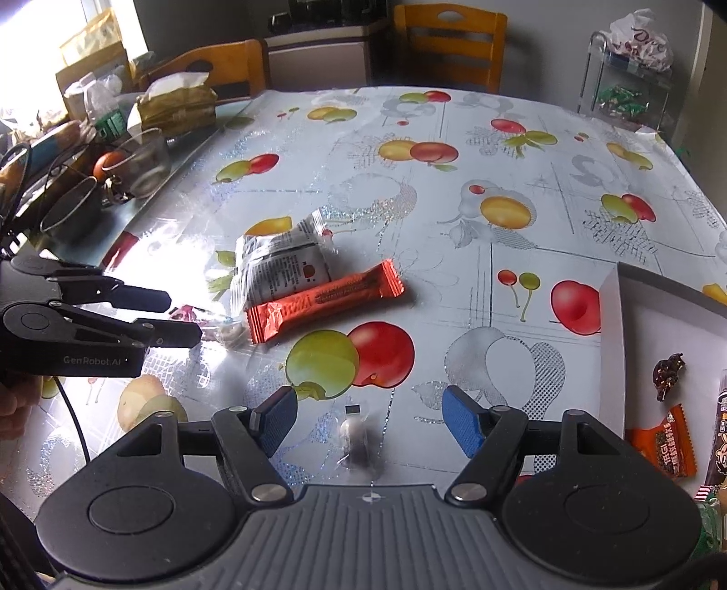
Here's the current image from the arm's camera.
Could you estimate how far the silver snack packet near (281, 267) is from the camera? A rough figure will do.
Depth: 264 mm.
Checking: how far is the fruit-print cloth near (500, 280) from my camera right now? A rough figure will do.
267 mm or so.
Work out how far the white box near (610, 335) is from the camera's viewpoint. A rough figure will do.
Depth: 200 mm.
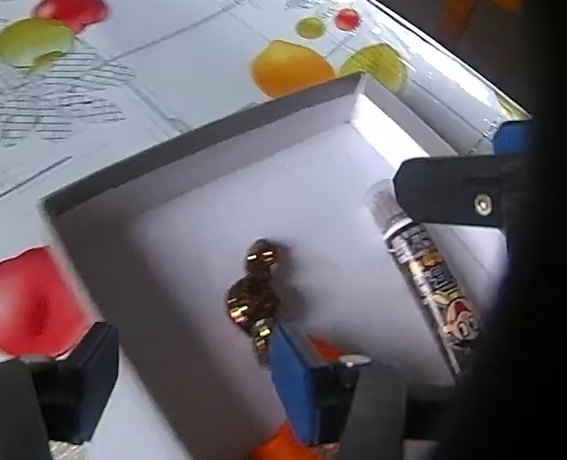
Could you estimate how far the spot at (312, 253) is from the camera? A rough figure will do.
Depth: 271 mm.
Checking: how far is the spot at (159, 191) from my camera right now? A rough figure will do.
256 mm or so.
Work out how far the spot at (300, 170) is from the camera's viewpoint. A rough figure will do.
Depth: 298 mm.
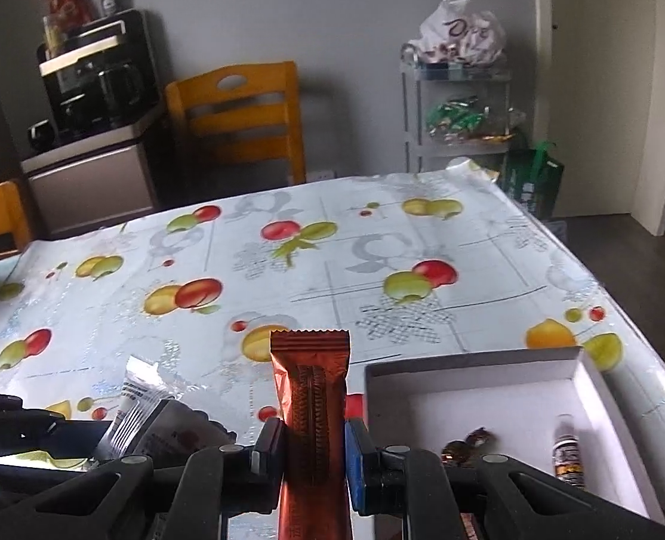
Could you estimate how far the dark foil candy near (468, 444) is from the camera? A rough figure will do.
Depth: 300 mm.
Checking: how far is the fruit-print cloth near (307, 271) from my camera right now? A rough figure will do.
531 mm or so.
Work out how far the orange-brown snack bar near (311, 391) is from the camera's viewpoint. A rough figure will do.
Depth: 148 mm.
